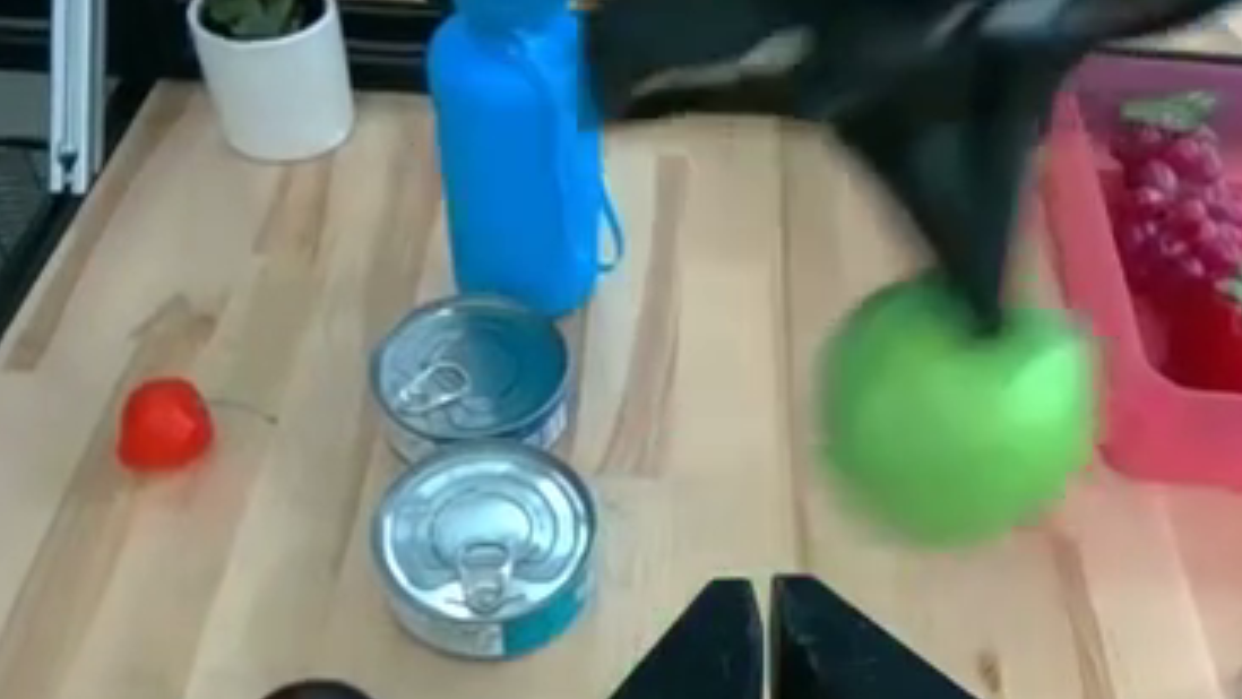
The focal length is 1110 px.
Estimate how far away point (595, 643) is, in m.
0.43
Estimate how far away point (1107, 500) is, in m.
0.49
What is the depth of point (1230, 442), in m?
0.47
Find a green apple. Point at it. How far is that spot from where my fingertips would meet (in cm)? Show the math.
Where the fingertips would meet: at (786, 637), depth ≈ 10.9 cm
Green apple: at (962, 408), depth ≈ 29.5 cm
Ahead = object depth - fingertip depth = 29.5 - 10.9 = 18.6 cm
Right of the fingertips ≈ 6.5 cm
Down from the fingertips ≈ -2.9 cm
Total distance = √(ahead² + right² + down²) = √(18.6² + 6.5² + (-2.9)²) = 19.9 cm
